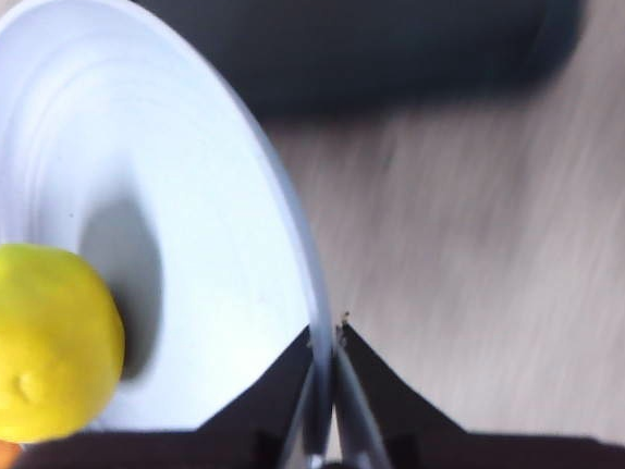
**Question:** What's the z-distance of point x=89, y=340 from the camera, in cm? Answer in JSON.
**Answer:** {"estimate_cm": 19.0}

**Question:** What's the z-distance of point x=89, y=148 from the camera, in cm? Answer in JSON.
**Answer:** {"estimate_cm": 19.0}

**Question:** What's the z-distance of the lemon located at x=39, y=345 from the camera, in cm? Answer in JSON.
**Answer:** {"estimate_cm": 17.8}

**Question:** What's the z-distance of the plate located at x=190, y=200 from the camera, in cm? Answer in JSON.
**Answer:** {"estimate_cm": 16.7}

